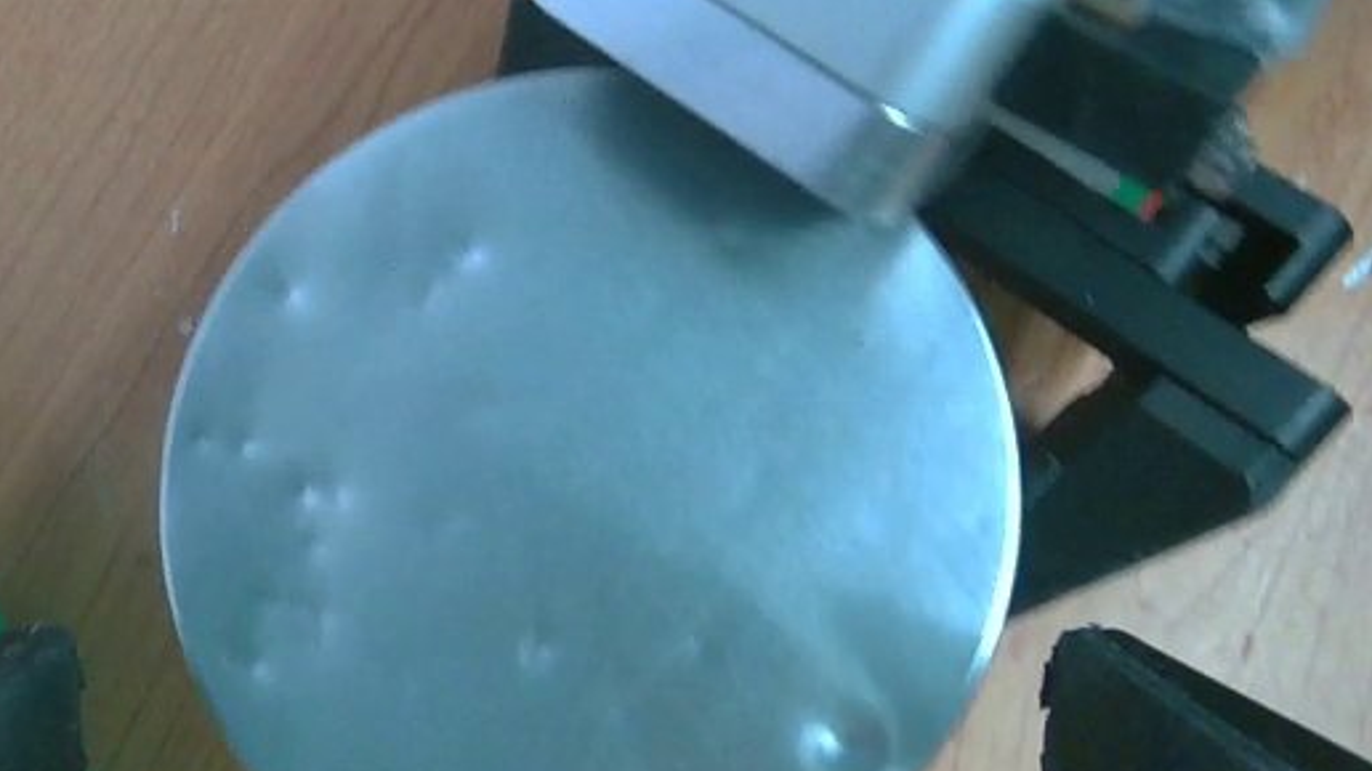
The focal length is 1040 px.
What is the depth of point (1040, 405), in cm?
19.7
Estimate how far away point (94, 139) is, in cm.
23.1
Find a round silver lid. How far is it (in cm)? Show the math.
Pixel: (594, 455)
Endpoints: (202, 326), (959, 715)
Apparent size = sqrt((959 - 202)**2 + (715 - 326)**2) = 851 px
Physical size ~ 8.2 cm
Distance from the camera = focal length * physical size / apparent size = 1040 * 8.2 / 851 = 10.0 cm
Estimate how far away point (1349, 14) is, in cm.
21.4
